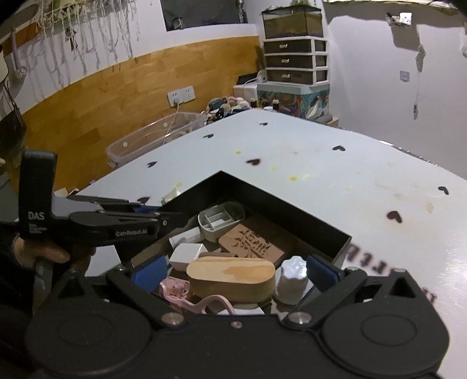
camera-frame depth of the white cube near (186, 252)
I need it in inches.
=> Roughly 9.9 in.
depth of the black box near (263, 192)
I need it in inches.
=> Roughly 9.9 in.
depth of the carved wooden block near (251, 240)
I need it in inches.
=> Roughly 10.0 in.
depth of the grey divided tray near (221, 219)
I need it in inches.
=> Roughly 12.0 in.
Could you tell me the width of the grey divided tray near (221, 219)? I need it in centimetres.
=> Around 6.8 cm across.
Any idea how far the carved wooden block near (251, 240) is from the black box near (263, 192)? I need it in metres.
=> Just about 0.058 m.
